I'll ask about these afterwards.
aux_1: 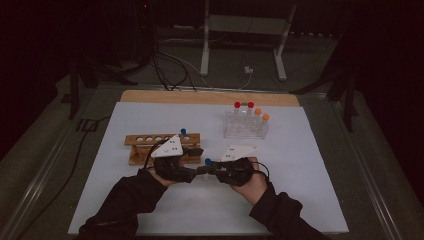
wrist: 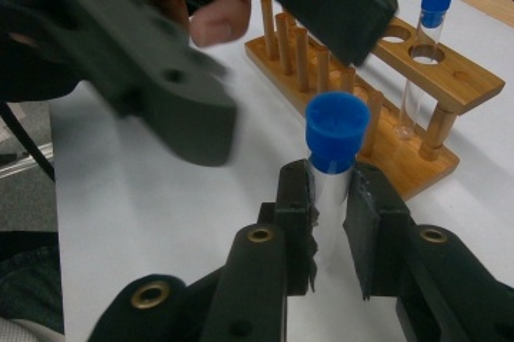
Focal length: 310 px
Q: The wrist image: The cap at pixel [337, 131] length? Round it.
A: I'd say 0.02 m.
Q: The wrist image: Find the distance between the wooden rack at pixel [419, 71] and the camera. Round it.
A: Its depth is about 0.19 m.
